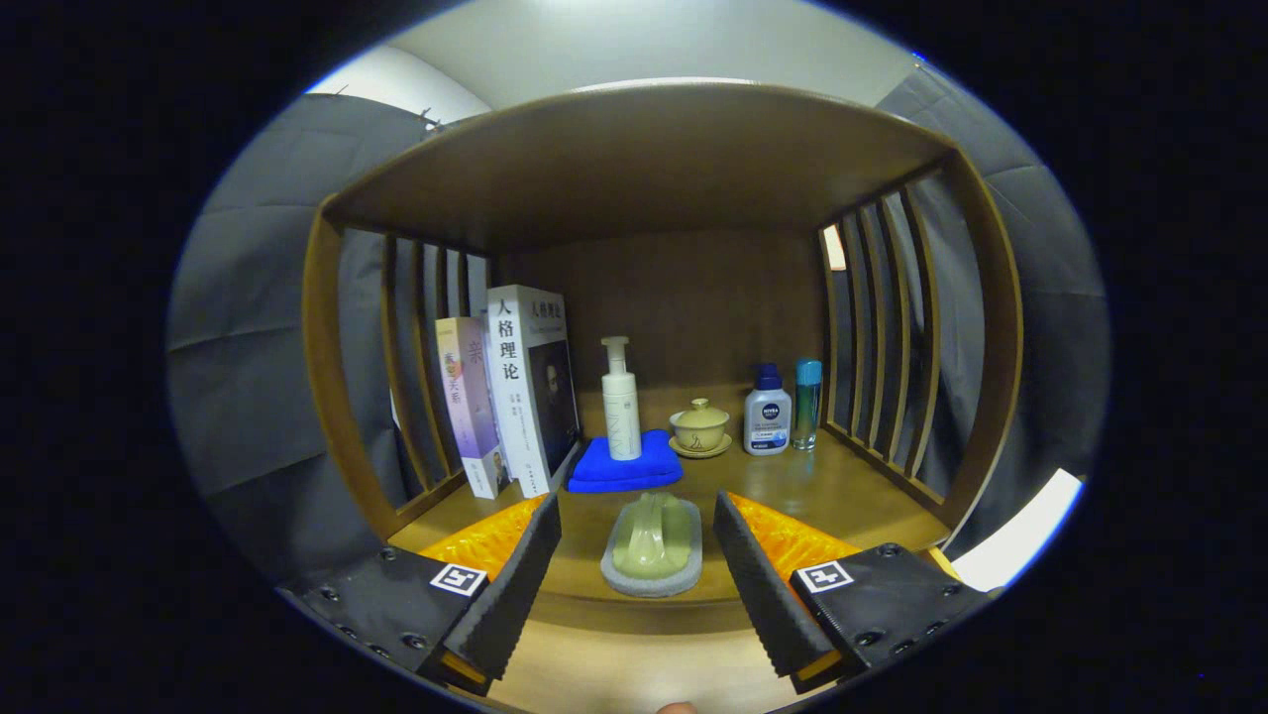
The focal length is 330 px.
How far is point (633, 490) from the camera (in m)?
0.34
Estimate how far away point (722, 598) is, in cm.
16.9
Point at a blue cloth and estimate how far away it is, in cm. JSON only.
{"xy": [600, 474], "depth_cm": 35.1}
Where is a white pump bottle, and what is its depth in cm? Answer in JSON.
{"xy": [618, 380], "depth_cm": 39.2}
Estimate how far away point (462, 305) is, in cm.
39.6
